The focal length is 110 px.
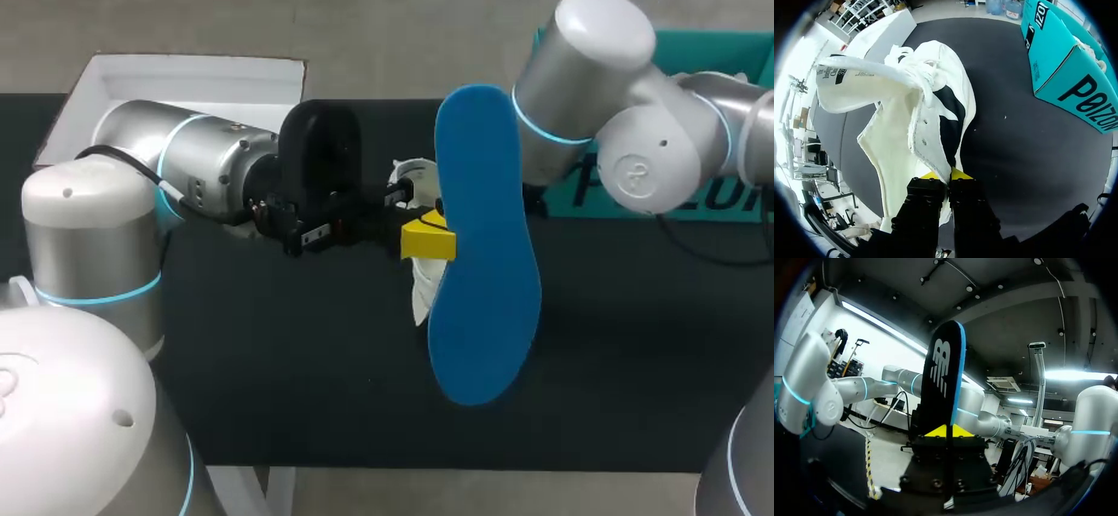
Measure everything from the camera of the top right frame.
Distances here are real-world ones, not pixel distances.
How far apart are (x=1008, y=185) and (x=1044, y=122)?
14.2 cm

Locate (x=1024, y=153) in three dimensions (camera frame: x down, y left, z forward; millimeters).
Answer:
(49, -142, 168)

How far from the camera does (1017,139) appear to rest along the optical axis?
17.6cm

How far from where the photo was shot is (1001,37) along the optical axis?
213 mm

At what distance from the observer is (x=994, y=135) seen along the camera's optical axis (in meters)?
0.188

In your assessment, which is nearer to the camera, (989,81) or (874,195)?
(989,81)

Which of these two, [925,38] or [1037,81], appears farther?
[925,38]

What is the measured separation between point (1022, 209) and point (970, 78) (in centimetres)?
29.6

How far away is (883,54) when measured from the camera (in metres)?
0.235

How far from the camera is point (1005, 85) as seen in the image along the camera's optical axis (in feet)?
0.641

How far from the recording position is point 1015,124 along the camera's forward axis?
0.593 ft

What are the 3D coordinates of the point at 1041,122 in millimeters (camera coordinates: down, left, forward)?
(-8, -185, 167)

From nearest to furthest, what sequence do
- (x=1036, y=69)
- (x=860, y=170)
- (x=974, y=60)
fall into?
(x=1036, y=69) → (x=974, y=60) → (x=860, y=170)

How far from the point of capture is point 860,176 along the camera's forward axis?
25.3 centimetres

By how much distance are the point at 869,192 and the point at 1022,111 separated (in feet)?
1.428

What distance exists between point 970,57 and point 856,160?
439 millimetres

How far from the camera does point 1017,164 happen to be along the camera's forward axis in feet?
0.554

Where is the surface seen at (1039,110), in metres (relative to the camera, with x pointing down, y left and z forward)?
(-0.032, -0.184, 0.171)

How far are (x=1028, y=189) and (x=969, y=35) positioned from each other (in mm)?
395

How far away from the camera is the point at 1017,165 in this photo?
169 millimetres

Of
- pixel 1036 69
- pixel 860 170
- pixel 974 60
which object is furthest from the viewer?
pixel 860 170

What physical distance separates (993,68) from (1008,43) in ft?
0.380

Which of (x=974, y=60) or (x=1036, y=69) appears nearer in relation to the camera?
(x=1036, y=69)
